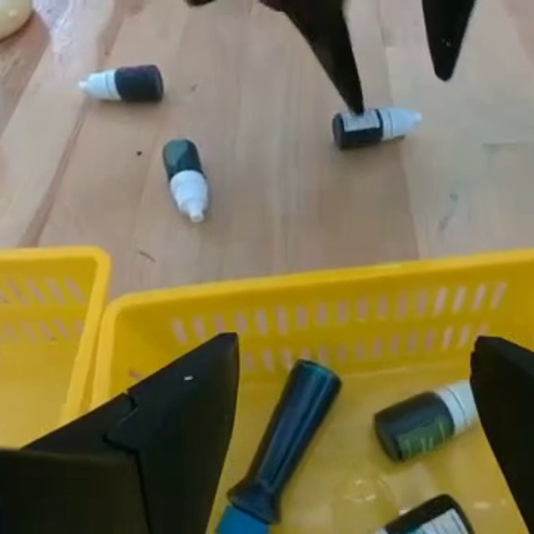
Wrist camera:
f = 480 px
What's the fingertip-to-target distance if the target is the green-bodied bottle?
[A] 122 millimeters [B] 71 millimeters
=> B
